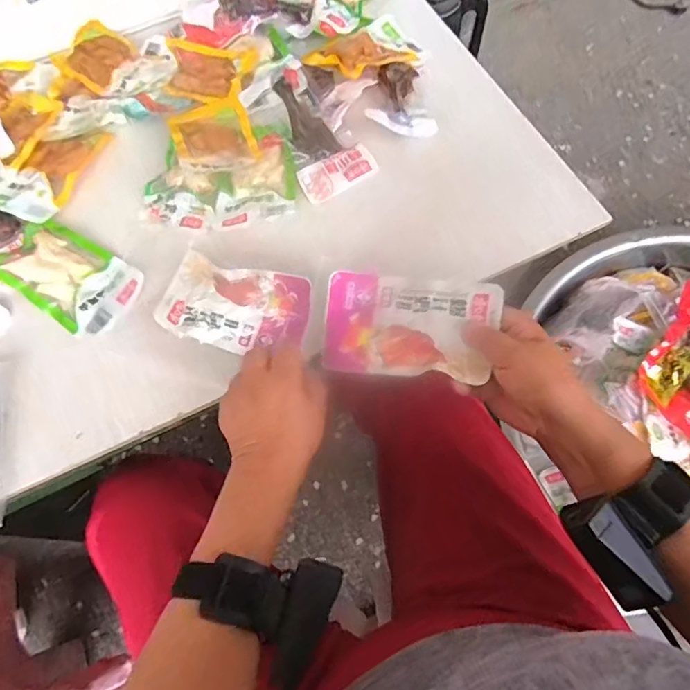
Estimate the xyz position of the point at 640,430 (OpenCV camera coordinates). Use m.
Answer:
(0.402, 0.116, 0.679)

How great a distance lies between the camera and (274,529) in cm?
32.3

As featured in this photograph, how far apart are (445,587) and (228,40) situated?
0.631m

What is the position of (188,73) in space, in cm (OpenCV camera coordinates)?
(-17.8, -30.9, 56.8)

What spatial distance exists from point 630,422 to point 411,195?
0.448m

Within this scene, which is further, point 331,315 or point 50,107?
point 50,107

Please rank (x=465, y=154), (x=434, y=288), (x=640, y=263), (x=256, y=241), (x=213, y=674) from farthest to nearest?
(x=640, y=263) → (x=465, y=154) → (x=256, y=241) → (x=434, y=288) → (x=213, y=674)

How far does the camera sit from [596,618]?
0.380 meters

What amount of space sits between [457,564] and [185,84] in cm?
56.8

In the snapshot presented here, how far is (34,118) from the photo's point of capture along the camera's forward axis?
0.533 m

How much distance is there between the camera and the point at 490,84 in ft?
1.841

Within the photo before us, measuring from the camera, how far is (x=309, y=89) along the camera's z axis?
542mm

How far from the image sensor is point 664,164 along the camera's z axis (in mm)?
1103

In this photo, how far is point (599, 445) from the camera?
336mm

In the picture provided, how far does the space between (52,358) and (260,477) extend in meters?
0.246

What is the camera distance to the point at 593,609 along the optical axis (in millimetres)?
383

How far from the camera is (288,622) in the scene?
1.039ft

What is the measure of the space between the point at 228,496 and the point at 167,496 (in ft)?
0.435

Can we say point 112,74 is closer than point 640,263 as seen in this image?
Yes

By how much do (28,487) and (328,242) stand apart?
1.081 ft

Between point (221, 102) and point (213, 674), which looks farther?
point (221, 102)

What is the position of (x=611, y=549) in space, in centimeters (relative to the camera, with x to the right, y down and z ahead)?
(15.9, 12.2, 29.8)

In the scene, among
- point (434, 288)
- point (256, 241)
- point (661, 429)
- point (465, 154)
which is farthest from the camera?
point (661, 429)
